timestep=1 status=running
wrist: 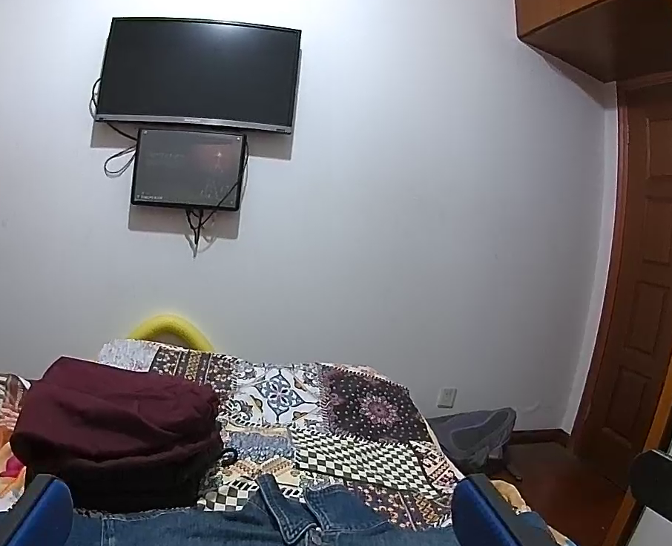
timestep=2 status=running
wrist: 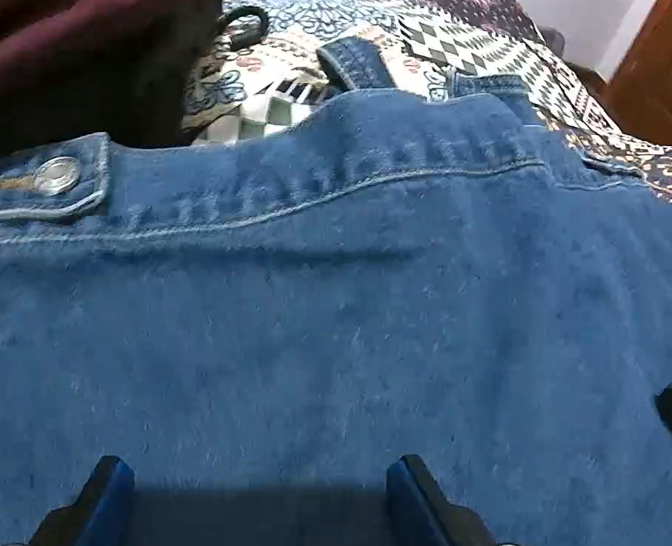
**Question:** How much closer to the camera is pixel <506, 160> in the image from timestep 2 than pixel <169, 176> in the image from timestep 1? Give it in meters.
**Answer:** 1.36 m

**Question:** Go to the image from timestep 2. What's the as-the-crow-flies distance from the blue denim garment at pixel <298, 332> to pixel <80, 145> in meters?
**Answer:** 0.10 m

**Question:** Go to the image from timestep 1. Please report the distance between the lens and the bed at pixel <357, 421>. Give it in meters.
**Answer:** 0.95 m

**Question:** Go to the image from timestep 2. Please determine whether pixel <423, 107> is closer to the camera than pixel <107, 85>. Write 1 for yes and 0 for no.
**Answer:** 0

